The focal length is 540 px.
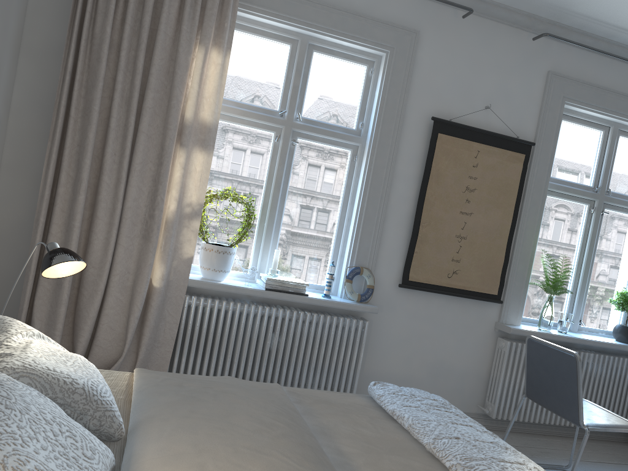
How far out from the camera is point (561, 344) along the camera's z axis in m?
3.98

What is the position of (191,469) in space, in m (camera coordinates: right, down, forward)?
(-0.26, 0.48, 1.18)

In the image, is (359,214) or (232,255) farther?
(359,214)

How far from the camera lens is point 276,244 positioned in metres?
3.49

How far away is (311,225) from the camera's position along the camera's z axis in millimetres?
3564

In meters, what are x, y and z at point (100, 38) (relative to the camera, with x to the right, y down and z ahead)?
(-1.10, -1.07, 2.82)

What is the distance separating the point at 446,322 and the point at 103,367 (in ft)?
7.22

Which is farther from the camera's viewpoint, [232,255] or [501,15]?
[501,15]

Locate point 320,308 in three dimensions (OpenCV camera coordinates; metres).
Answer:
(0.04, 0.41, 3.50)

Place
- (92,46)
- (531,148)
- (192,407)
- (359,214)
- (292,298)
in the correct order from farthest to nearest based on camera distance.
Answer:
(531,148), (359,214), (292,298), (92,46), (192,407)

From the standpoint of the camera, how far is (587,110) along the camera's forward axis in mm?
3882

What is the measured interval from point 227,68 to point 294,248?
1.19m

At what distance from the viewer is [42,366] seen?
4.36 feet

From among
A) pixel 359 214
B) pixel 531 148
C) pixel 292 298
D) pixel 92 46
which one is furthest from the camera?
pixel 531 148

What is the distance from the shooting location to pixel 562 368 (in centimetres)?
281

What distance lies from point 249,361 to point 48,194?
1.44 metres

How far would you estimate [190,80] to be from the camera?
3.01 metres

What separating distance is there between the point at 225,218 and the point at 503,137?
1938 millimetres

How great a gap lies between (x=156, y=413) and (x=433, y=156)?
2.62 metres

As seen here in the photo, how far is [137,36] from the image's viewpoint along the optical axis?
2907 mm

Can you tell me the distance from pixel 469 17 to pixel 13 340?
3.32 m

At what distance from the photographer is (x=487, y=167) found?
367 cm

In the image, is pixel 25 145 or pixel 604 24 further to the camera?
pixel 604 24
